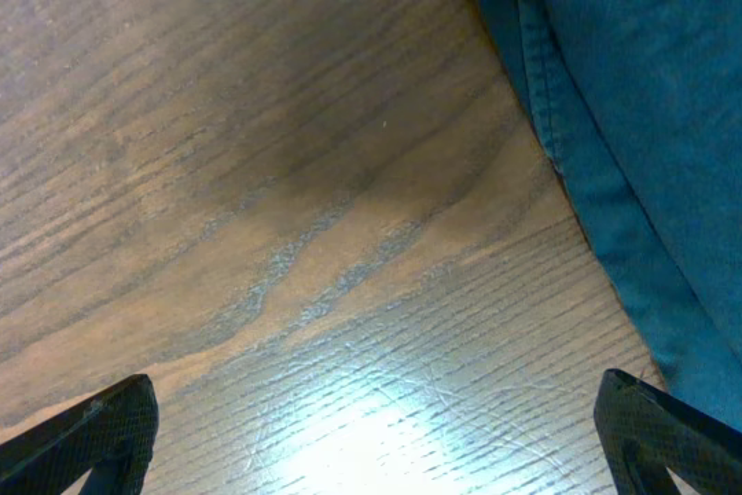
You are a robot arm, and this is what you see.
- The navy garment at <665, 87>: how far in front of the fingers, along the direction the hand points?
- 92mm
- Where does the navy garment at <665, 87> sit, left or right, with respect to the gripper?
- right
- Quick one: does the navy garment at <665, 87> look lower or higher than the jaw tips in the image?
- higher
